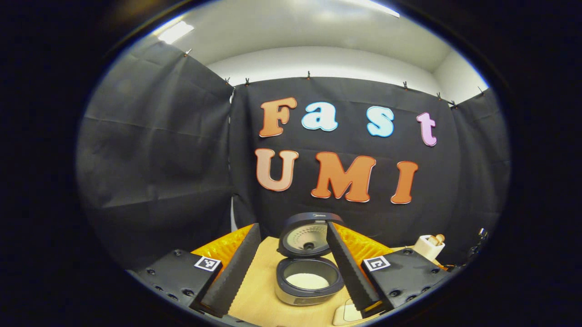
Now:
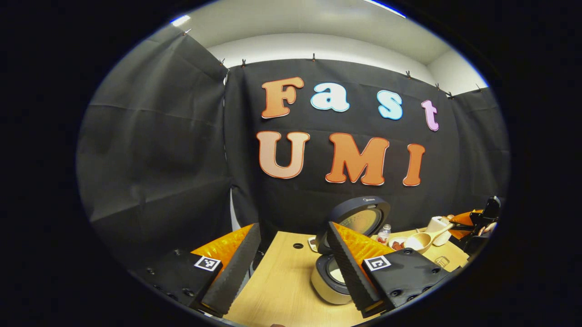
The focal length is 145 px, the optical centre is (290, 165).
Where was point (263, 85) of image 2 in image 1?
[262, 105]
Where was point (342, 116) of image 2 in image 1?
[329, 135]
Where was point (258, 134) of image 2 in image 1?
[256, 151]
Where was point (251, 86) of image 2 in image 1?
[253, 105]
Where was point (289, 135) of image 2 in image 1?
[281, 153]
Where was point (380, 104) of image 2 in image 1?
[369, 121]
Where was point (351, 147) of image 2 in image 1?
[336, 166]
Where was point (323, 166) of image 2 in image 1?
[310, 182]
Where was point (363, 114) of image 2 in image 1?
[351, 132]
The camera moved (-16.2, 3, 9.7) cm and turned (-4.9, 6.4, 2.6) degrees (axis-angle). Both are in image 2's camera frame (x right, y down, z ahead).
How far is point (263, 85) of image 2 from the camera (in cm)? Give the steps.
Same point in image 1: (262, 105)
Lens distortion: too large to triangulate
Depth by eye ≈ 83.5 cm
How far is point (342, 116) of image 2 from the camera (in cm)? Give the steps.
Same point in image 1: (329, 135)
Lens distortion: too large to triangulate
Depth by eye ≈ 76.4 cm
